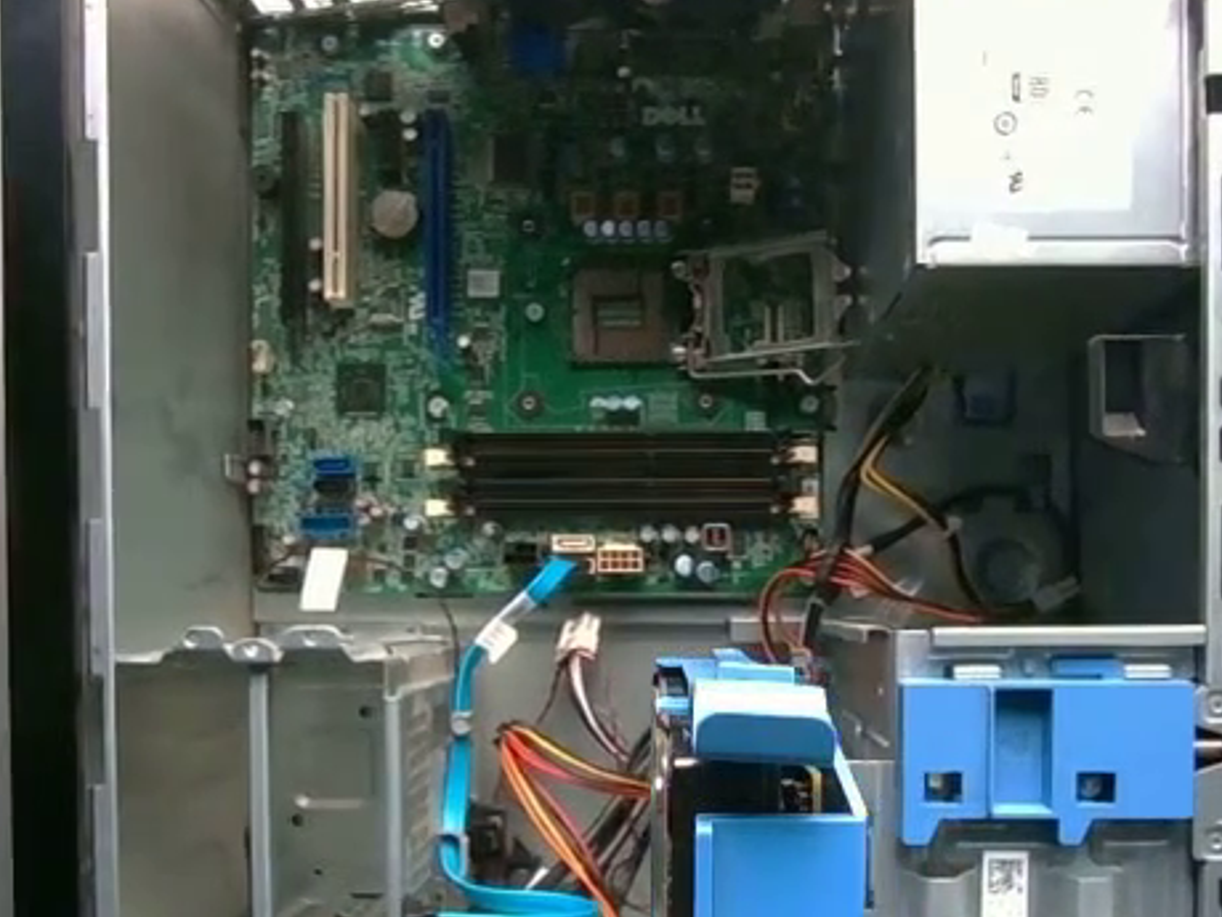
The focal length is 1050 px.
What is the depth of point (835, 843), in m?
0.121
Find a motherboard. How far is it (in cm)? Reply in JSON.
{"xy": [564, 285], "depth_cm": 44.0}
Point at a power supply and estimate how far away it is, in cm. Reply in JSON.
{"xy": [1055, 115], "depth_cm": 29.9}
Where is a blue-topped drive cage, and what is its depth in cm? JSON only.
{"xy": [1045, 764], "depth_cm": 29.3}
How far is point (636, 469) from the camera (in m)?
0.437
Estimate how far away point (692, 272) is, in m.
0.435
